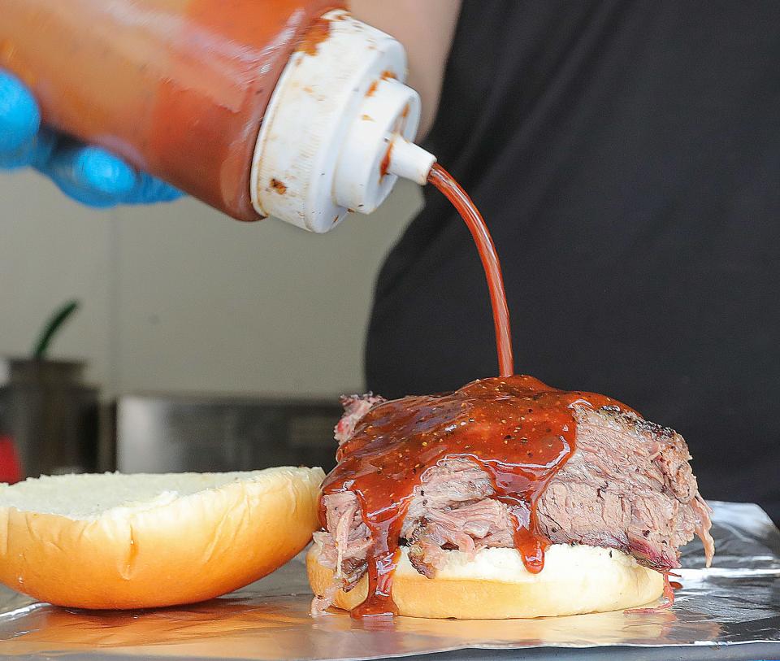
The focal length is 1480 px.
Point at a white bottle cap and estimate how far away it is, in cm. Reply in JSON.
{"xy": [338, 129], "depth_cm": 42.0}
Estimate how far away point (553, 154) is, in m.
0.624
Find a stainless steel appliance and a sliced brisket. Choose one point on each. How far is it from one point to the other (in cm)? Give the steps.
Stainless steel appliance: pixel (223, 433), depth ~ 113.8 cm
Sliced brisket: pixel (572, 506), depth ~ 42.3 cm
Difference across the image ~ 18.3 cm
Depth difference = 113.8 - 42.3 = 71.5 cm
Straight-line distance = sqrt(difference across the image**2 + depth difference**2) = sqrt(18.3**2 + 71.5**2) = 73.8 cm
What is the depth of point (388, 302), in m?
0.658
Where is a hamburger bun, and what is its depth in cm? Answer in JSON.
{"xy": [509, 585], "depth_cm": 41.6}
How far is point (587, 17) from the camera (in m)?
0.625
